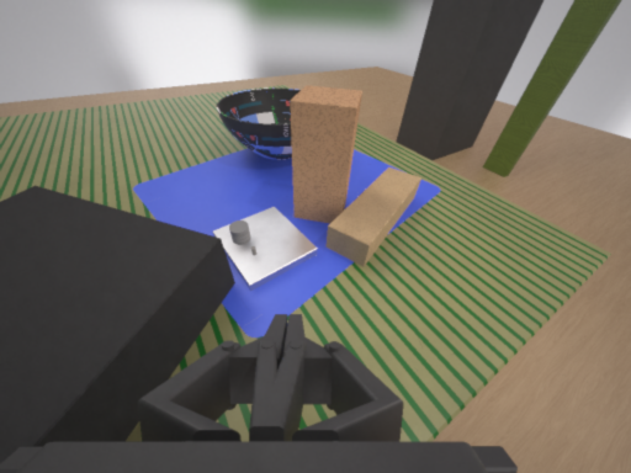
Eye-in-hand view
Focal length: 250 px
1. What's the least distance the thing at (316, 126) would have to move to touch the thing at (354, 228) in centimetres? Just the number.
0.5
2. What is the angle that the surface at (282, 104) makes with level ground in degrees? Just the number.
65
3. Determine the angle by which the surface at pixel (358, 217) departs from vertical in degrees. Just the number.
90
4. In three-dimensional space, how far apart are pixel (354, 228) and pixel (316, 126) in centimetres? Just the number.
9.2
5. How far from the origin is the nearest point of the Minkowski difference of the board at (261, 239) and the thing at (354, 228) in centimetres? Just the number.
1.2
